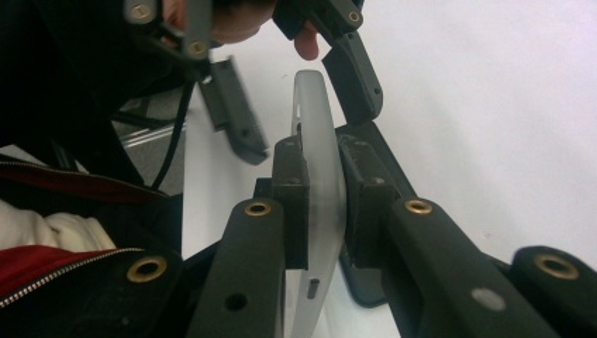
Tell me which of the spot at (x=154, y=24) and the spot at (x=235, y=158) is more distant from the lens. Answer: The spot at (x=235, y=158), I'd say.
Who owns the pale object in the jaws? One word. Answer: Unknown
what depth is the case seen at (x=314, y=106) at
Round it. Answer: 12 cm, roughly.
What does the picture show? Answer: Black gripper jaws hold a thin, translucent whitish case-like object over a white table, with a hand and another pair of black jaws beyond it.
How far off is the spot at (x=403, y=148) from whoever took this picture? Round it. Answer: I'd say 28 cm.
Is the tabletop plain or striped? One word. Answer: Plain
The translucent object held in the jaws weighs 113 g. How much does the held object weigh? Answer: 113 g
